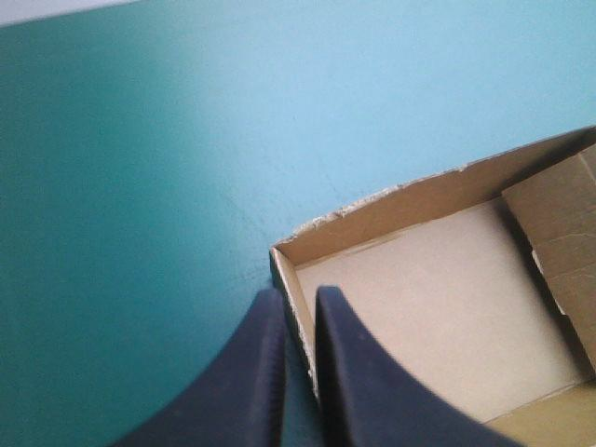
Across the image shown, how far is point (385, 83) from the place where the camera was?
0.489 meters

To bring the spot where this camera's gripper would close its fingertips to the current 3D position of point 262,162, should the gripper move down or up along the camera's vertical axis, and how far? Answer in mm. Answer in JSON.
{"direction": "up", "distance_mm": 69}

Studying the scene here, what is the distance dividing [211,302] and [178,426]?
36.1 cm

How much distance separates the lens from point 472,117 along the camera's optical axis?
18.84 inches

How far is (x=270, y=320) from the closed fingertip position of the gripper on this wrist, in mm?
25

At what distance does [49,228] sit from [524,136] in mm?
472

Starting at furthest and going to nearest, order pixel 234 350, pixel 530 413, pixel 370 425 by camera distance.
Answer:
pixel 530 413 → pixel 234 350 → pixel 370 425

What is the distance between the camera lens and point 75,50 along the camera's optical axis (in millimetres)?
493

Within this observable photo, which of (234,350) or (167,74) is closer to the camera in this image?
(234,350)

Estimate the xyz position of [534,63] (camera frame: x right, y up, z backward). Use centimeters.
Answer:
(25.8, 14.8, -50.2)

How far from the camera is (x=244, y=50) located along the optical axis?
0.499 meters

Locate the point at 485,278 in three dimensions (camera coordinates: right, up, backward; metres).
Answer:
(0.177, -0.073, -0.428)

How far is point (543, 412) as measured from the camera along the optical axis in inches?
14.57

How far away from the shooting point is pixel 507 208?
45.0cm

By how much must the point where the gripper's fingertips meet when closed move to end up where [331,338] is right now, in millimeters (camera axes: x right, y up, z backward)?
(6, 5, 30)

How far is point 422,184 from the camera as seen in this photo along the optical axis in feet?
1.136

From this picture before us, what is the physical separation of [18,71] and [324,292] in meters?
0.502

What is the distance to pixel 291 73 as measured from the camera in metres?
0.491

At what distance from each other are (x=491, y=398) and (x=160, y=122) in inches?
15.69

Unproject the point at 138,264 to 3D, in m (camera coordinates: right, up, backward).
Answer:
(-0.142, -0.059, -0.422)

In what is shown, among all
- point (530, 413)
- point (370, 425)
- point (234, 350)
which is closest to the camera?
point (370, 425)

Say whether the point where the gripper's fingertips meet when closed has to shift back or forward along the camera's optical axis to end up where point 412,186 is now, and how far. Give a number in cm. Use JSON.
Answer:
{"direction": "forward", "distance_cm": 22.3}

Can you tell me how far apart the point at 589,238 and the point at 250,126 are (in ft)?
1.034

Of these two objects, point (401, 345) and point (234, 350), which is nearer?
point (234, 350)

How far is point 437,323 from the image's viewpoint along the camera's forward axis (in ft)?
1.365

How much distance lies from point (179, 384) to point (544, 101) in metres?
0.453
